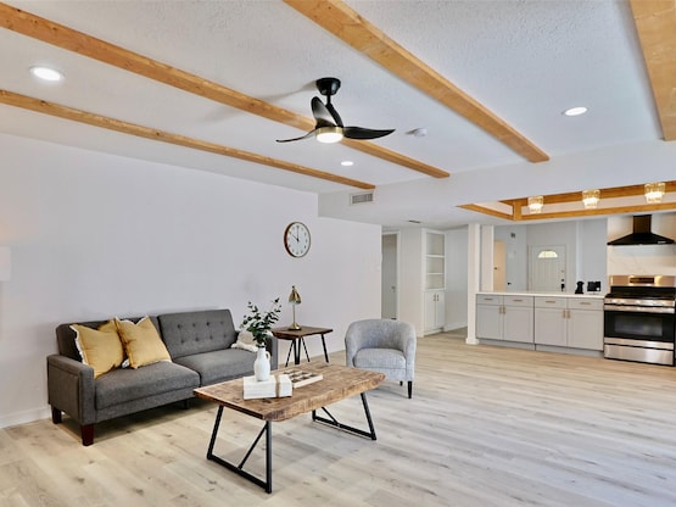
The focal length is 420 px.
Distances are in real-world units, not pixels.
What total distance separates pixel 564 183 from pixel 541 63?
2241 millimetres

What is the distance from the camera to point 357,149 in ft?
12.6

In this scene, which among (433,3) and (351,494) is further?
(351,494)

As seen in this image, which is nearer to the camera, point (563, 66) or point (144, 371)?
point (563, 66)

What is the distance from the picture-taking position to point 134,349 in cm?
366

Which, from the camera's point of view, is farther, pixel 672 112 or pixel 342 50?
pixel 672 112

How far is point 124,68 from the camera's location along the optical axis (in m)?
2.28

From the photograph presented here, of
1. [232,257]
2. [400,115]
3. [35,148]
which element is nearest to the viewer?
[400,115]

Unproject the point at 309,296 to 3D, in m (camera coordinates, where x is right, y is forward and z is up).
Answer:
(-0.42, 6.22, -0.64)

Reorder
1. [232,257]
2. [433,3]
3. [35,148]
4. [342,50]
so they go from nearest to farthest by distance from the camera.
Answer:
[433,3], [342,50], [35,148], [232,257]

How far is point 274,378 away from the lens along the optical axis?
304 centimetres

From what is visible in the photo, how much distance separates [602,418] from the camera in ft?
12.5

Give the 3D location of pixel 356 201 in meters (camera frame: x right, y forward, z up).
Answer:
(0.25, 5.86, 0.72)

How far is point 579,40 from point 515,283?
871 cm

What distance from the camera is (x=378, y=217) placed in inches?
254

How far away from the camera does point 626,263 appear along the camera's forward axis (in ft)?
22.5

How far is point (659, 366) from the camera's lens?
19.4ft

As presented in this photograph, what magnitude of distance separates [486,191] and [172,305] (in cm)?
368

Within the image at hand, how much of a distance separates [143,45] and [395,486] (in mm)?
2867

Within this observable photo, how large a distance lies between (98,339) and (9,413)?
3.14 ft

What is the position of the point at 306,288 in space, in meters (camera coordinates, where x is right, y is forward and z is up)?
(-0.46, 6.16, -0.51)

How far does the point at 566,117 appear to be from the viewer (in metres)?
3.20

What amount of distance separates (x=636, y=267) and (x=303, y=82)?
661 cm
